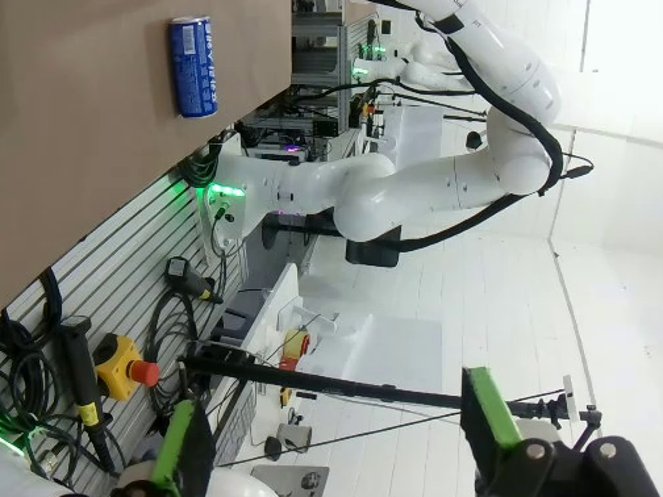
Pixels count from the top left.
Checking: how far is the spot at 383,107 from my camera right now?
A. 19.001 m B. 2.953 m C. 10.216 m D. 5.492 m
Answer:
B.
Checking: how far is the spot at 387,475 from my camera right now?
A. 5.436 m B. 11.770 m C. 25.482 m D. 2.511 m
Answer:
D.
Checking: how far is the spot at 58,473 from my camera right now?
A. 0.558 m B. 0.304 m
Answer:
A.
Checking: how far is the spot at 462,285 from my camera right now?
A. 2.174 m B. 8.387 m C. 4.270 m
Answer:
C.
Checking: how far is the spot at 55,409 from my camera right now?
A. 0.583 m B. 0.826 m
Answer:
A.
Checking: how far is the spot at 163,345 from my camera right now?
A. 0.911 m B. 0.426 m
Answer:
A.
